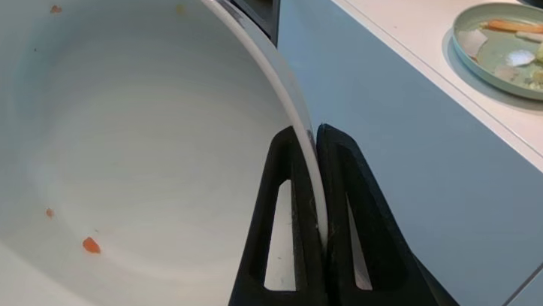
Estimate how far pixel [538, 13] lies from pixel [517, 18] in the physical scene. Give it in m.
About 0.028 metres, straight-line.
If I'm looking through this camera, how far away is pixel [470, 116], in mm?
Looks like 568 millimetres.
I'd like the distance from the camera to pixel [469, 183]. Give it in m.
That's 0.609 metres.
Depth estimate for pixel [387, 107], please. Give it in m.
Depth: 0.694 metres.
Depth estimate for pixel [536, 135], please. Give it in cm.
Pixel [536, 135] sits about 54.8 centimetres away.
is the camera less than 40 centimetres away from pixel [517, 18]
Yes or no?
No.
